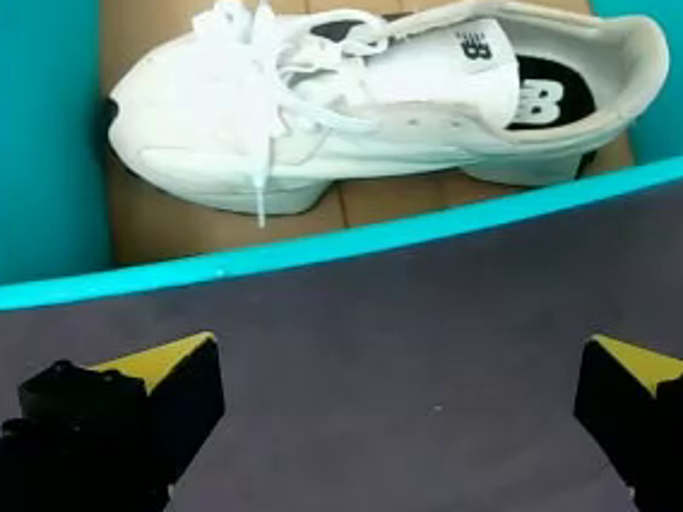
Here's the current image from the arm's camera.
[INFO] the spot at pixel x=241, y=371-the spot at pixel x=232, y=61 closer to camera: The spot at pixel x=232, y=61
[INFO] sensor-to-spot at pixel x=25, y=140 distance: 195 millimeters
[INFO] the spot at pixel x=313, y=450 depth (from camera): 307 millimeters
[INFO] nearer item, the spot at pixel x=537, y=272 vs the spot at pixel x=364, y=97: The spot at pixel x=364, y=97
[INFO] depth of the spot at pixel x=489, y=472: 313 millimeters
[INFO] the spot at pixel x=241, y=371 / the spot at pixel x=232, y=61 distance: 181 millimeters
